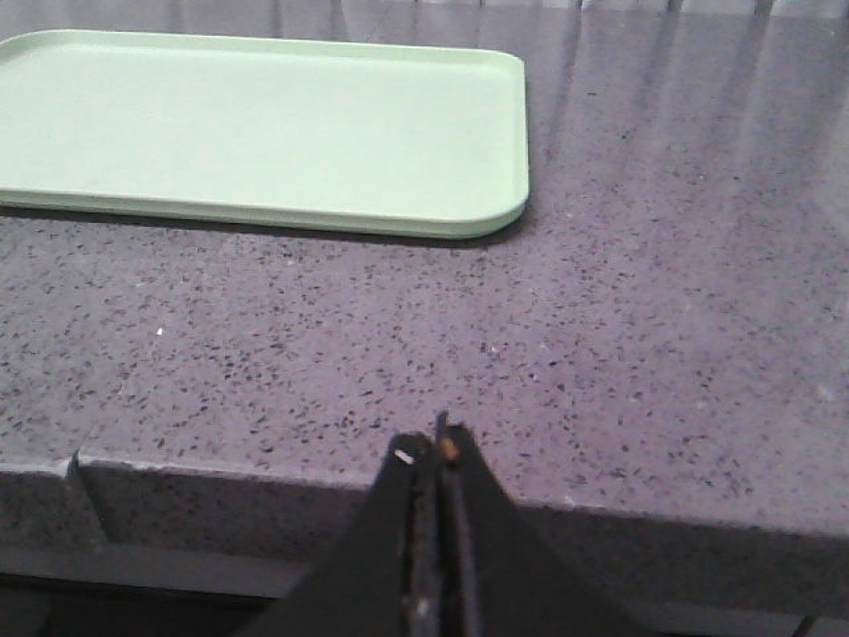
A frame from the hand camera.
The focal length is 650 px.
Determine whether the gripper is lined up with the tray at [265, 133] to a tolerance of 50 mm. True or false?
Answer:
False.
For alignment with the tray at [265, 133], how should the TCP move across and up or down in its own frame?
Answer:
92 mm left / 31 mm up.
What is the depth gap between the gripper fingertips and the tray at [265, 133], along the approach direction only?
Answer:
279 mm forward.
